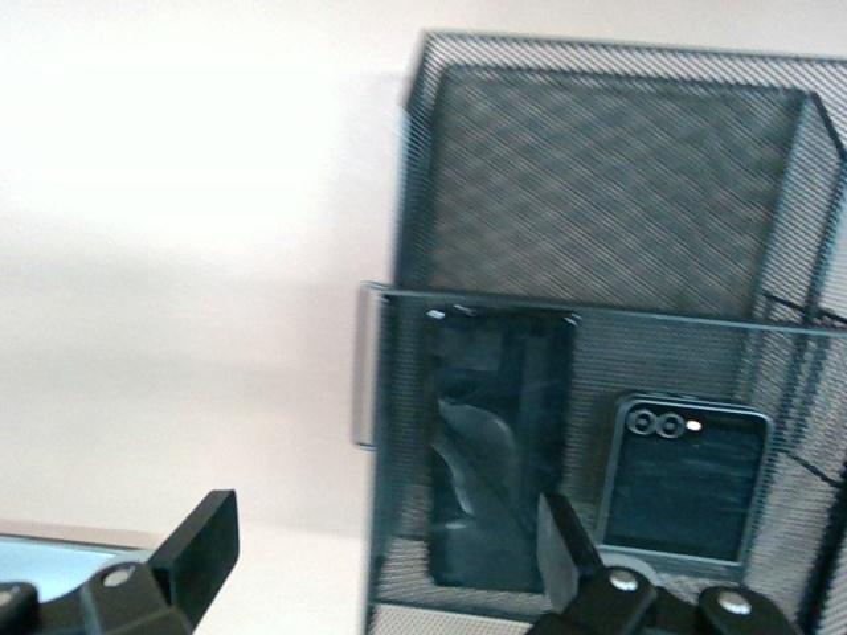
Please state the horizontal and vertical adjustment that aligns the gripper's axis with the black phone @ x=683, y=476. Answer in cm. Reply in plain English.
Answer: Move 14 centimeters to the right and 3 centimeters down.
